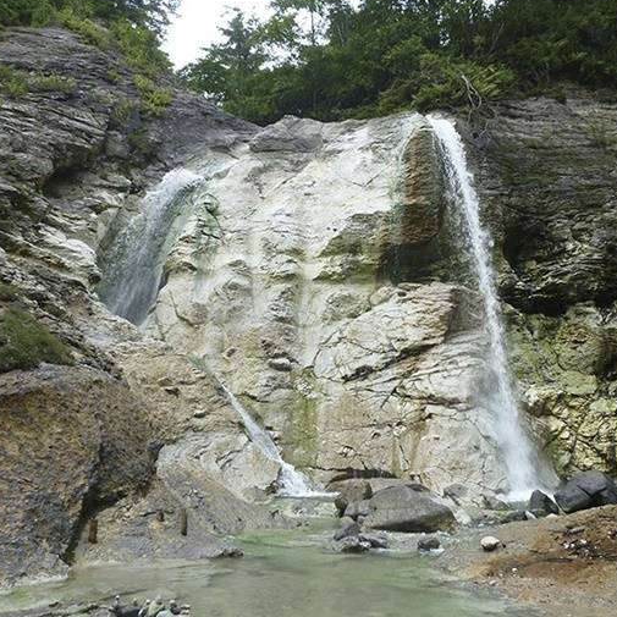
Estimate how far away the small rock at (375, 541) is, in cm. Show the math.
Edge pixels: (359, 539), (387, 540)
True span ≈ 38.2 cm
Span in the image = √((387 - 359)² + (540 - 539)²) = 28 px
Focal length ≈ 630 px
Distance from the camera = focal length · true span / span in the image = 630 · 38.2 / 28 = 859.5 cm
